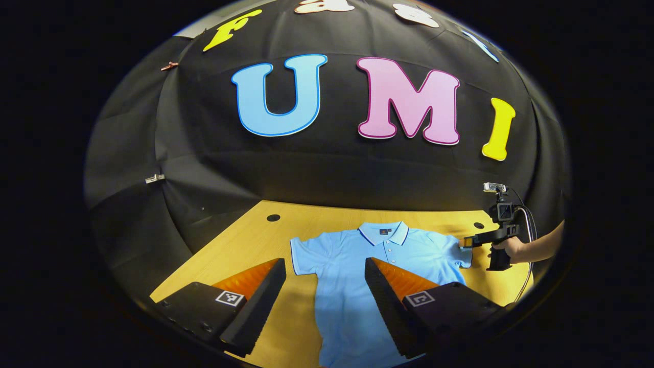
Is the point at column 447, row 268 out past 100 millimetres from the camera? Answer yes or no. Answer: yes
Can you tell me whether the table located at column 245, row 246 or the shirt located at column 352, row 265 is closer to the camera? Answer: The shirt, it seems.
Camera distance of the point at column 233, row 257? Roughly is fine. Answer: 383 millimetres from the camera.
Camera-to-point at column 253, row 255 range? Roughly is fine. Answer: About 403 millimetres.
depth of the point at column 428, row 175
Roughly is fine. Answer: It's about 488 millimetres away.
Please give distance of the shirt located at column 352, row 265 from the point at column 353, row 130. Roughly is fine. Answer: 423 millimetres or so.
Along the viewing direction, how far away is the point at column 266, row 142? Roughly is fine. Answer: Approximately 508 millimetres.
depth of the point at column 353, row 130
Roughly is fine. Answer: Depth: 449 millimetres.
